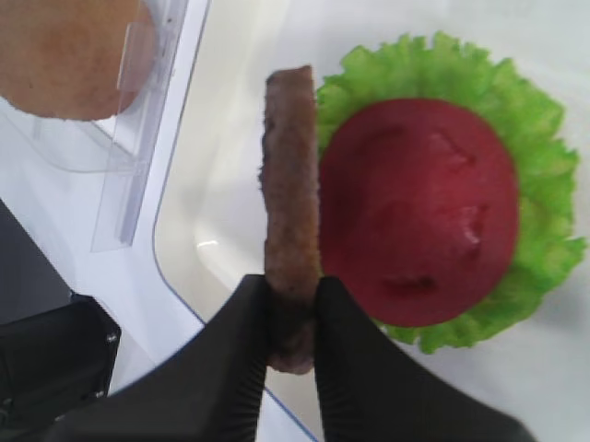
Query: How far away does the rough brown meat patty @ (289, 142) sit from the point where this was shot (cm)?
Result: I'd say 11 cm.
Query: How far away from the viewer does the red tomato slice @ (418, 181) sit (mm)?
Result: It's about 155 mm away.
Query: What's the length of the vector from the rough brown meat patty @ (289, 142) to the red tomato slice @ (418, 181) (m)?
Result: About 0.06 m apart.
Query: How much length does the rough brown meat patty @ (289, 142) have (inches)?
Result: Somewhere around 3 in.
